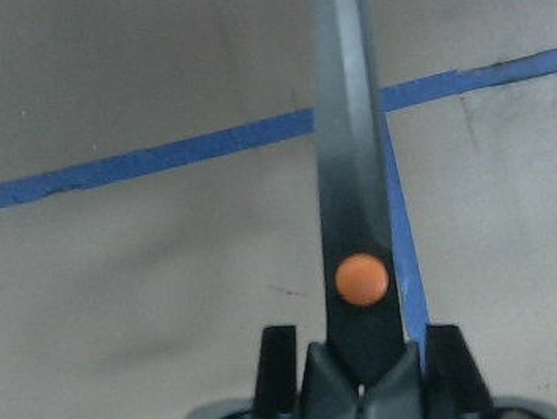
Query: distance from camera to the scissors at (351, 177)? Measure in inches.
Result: 5.6in.
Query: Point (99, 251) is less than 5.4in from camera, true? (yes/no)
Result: No.
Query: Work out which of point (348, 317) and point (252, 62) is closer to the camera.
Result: Point (348, 317).
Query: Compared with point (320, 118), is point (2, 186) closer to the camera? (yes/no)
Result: No.
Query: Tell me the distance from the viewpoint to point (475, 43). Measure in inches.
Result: 11.4in.
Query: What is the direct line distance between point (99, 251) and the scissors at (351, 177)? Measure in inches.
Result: 7.1in.
